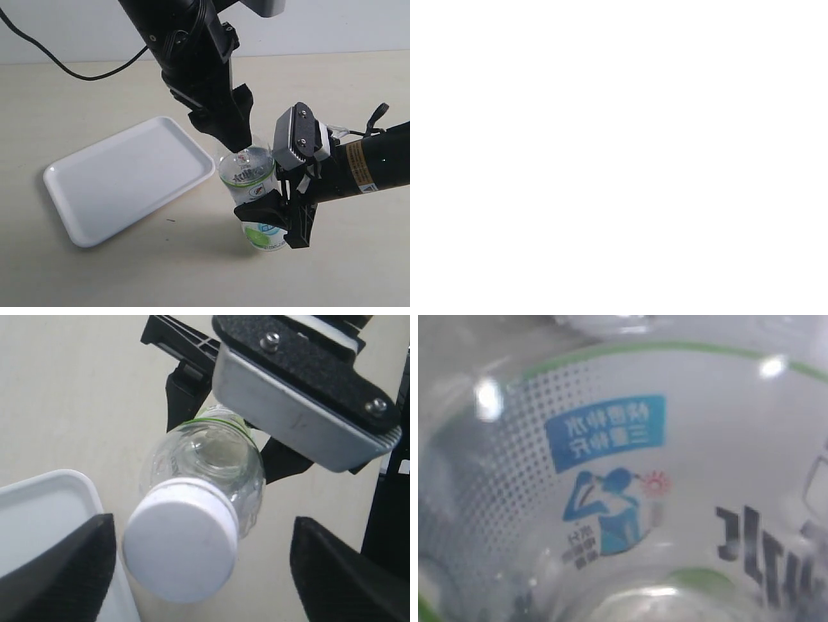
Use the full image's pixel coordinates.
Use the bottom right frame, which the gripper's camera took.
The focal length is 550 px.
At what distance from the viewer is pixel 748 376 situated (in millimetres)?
265

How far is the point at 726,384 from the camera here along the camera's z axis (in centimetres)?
26.4

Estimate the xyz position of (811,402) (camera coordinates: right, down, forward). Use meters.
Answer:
(0.090, -0.032, 0.257)

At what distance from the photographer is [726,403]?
260 mm

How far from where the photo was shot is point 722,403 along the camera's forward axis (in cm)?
26.0

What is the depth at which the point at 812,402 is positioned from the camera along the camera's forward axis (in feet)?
0.843

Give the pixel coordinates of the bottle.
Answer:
[669,491]

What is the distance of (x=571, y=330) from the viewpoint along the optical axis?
0.298 m

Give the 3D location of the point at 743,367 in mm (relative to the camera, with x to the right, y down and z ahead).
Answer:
(59, -50, 268)

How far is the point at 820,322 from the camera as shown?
0.281 m

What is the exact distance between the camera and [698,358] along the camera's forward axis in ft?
0.890
